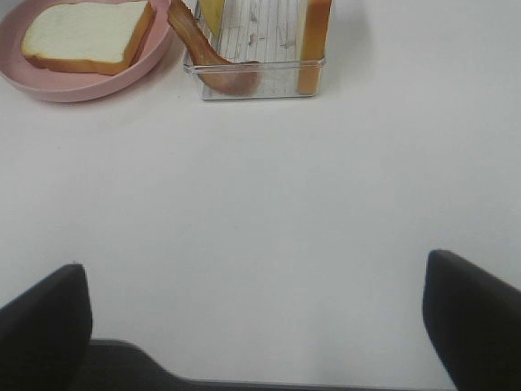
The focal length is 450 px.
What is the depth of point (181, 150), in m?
0.424
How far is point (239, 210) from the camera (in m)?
0.381
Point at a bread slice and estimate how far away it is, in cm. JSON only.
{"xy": [85, 37], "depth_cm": 49.0}
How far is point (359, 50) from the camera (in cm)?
47.5
